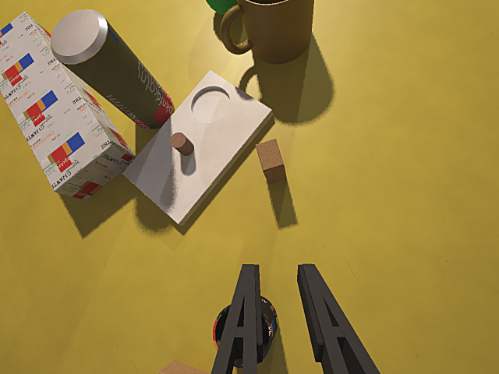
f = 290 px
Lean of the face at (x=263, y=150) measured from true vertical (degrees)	90
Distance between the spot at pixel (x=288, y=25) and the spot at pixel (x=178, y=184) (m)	0.20
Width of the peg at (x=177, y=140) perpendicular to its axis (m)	0.02
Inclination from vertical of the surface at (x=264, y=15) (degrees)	1
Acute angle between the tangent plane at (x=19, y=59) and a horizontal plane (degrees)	0
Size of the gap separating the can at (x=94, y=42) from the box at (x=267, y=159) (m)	0.13
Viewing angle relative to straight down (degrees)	17
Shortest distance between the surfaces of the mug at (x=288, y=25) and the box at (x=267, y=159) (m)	0.12
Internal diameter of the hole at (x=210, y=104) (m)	0.05
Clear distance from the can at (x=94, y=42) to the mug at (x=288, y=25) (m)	0.08
